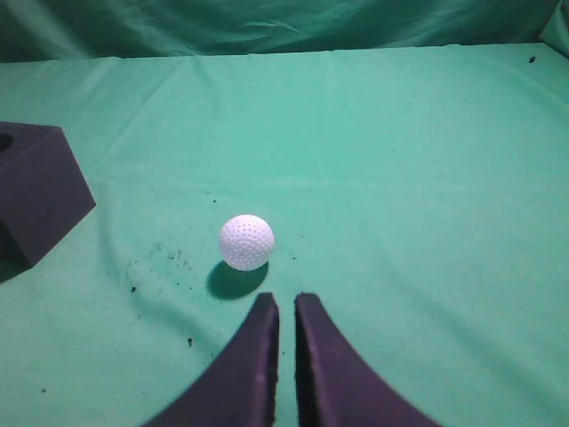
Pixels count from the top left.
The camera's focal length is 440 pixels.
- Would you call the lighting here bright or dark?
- Bright
- Based on this photo, what's the distance between the spot at 36,190 and the ball at 245,242?
- Close to 17.2 cm.
- I'd like the distance from the camera to the ball at 245,242.
- The depth is 28.8 cm.
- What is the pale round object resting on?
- A green surface.
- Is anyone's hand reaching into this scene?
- No, there is no hand in view.
- Which is closer to where the photo was taken from, the spot at 36,190 or the point at 172,72?
- The closer one is the spot at 36,190.
- I'd like the distance from the camera to the point at 338,128.
- Maybe 46.8 cm.
